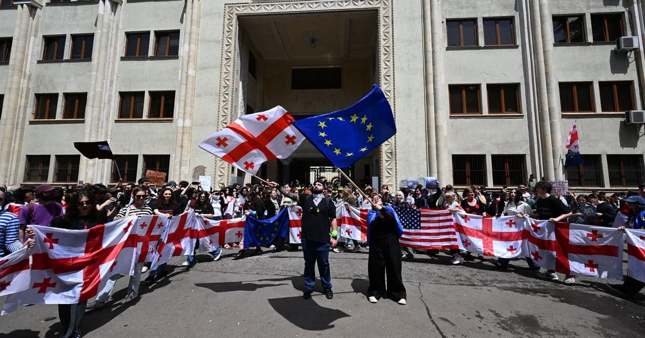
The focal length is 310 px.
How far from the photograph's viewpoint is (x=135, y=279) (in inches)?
210

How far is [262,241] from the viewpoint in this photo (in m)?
8.95

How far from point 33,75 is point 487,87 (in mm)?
28500

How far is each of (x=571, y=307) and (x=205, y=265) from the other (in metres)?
7.53

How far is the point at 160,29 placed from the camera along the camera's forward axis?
19.5 m

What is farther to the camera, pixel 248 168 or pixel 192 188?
pixel 192 188

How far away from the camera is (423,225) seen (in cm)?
859

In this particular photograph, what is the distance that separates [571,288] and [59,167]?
82.0ft

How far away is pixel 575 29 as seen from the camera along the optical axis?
17328 millimetres

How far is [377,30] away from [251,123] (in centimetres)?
1651

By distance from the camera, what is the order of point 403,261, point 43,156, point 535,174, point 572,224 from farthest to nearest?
point 43,156
point 535,174
point 403,261
point 572,224

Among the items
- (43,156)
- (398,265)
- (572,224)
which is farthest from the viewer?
(43,156)

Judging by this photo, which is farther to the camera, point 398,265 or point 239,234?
point 239,234

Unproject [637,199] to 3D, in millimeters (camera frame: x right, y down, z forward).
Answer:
(6319, 621, 6172)

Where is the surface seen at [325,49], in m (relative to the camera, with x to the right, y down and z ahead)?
(0.23, -9.37, 24.09)

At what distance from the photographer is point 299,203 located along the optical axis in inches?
235

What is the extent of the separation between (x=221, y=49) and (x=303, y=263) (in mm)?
15550

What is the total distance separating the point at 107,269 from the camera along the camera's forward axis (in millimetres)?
4547

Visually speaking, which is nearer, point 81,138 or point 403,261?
point 403,261

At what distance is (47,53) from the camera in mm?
20453

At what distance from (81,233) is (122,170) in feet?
55.9

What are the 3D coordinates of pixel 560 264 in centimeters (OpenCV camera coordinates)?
(502, 201, 648)

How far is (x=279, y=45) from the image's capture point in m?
23.0
